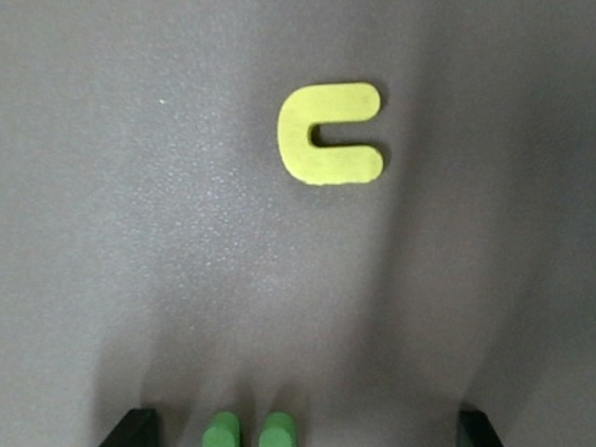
To line the gripper up with the yellow arch letter in its own frame, it must move 9.1 centimeters up.
The sideways correction needed to align the end effector with the yellow arch letter is 1.1 centimeters right.
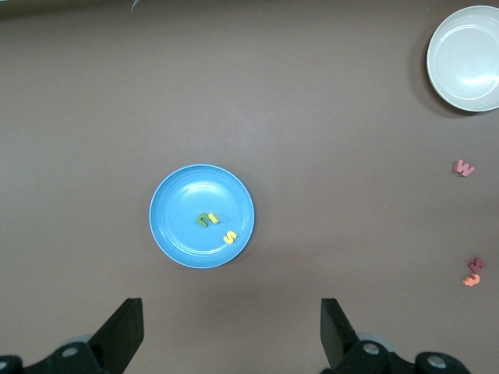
To line the gripper up with the blue plate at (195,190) in its own frame, it must move 2.5 centimeters up.
The sideways correction needed to align the end effector with the blue plate is 10.0 centimeters left.
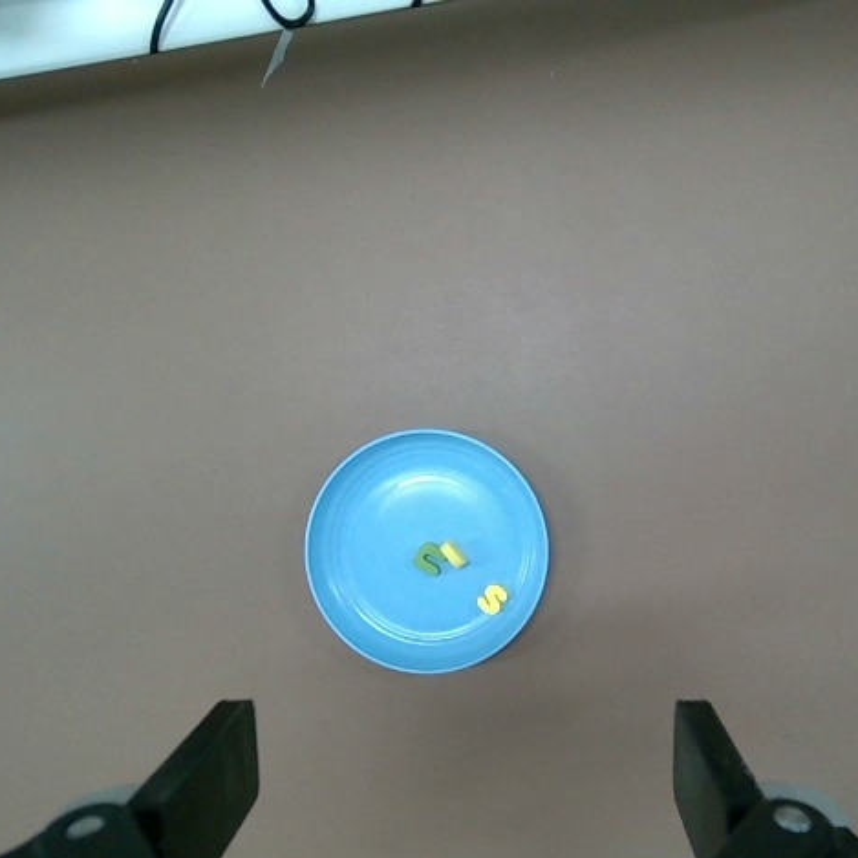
The sideways correction needed to align the end effector with the blue plate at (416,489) is 7.1 centimeters left.
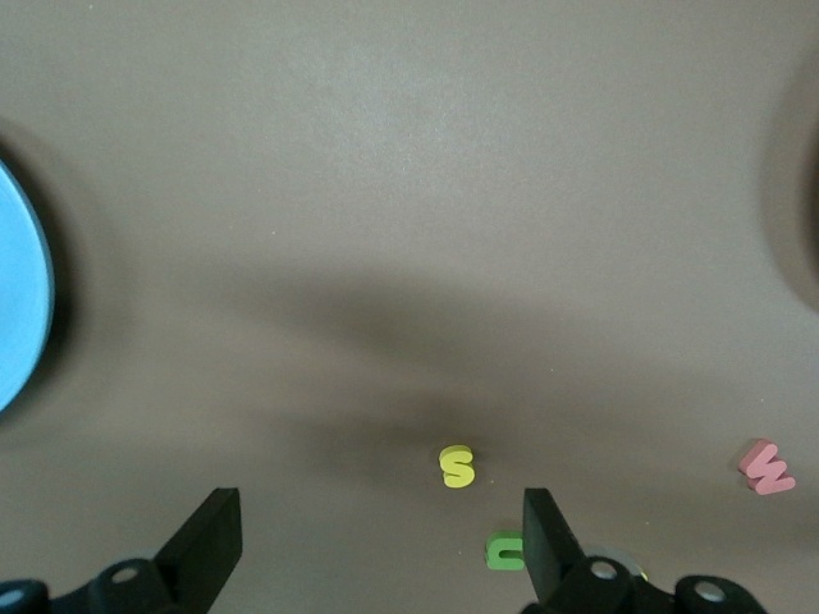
The sideways correction needed to align the end effector with the blue plate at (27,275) is 19.7 centimeters left.
